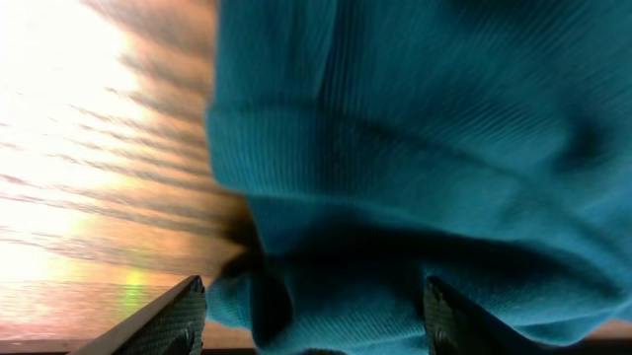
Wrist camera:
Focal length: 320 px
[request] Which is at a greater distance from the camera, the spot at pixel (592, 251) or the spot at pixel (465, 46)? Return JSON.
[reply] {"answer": "spot at pixel (592, 251)"}
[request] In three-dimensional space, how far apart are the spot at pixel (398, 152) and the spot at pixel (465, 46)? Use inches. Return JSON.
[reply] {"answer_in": 1.0}
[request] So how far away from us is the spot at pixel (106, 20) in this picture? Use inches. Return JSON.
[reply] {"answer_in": 2.0}
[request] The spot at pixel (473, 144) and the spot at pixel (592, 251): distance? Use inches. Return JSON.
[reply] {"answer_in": 3.1}
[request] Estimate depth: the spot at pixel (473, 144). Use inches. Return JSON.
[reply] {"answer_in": 3.0}
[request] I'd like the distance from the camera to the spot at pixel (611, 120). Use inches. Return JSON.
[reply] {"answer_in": 3.0}
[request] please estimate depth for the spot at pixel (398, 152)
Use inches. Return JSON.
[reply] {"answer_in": 3.0}
